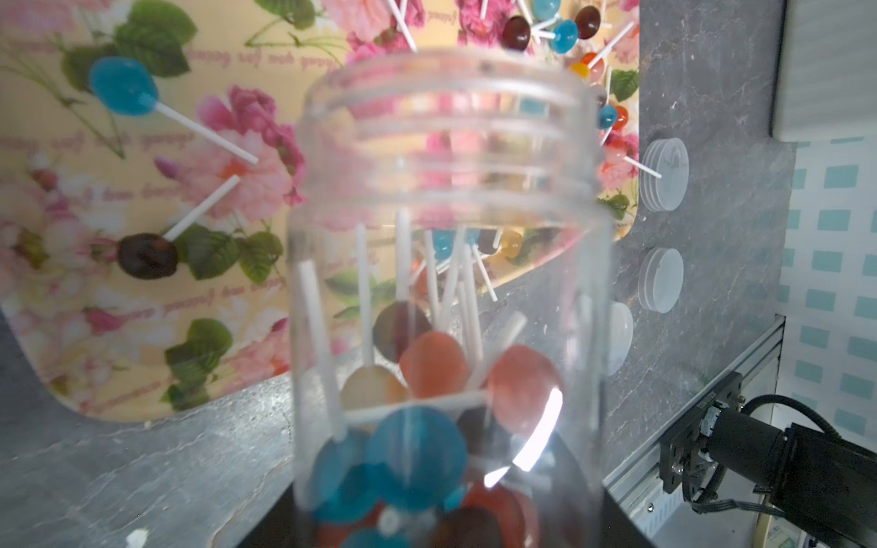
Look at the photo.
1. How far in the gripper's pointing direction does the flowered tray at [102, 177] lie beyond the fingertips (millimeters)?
About 30 mm along the axis.
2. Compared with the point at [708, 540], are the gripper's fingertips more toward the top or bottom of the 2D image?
The gripper's fingertips are closer to the top edge than the point at [708, 540].
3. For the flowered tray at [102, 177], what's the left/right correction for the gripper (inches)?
Something like 4.0 in left.
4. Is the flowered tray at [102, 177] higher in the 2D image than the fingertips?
Yes.
